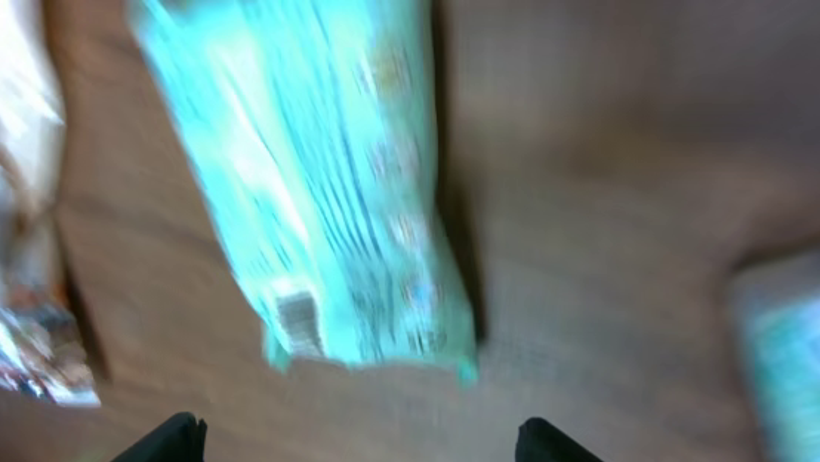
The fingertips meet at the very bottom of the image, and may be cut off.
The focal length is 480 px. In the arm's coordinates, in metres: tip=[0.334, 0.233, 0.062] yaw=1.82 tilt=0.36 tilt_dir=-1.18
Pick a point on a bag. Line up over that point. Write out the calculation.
Bag: at (295, 76)
Going straight down, the gripper lands at: (431, 315)
Gap right in the picture ≈ -0.034 m
Gap up in the picture ≈ 0.062 m
Picture right, in the arm's axes = (cos(yaw), sin(yaw)) = (cos(1.82), sin(1.82)) = (-0.247, 0.969)
Picture up, in the arm's axes = (-sin(yaw), cos(yaw)) = (-0.969, -0.247)
Move = gap right × picture right + gap up × picture up = -0.034 × (-0.247, 0.969) + 0.062 × (-0.969, -0.247) = (-0.052, -0.048) m
Goal = tip + move = (0.334, 0.233) + (-0.052, -0.048) = (0.282, 0.185) m
Length of the move = √((-0.052)² + (-0.048)²) = 0.071 m
Lined up already (within 0.02 m)? 0.071 ≥ 0.02, so no
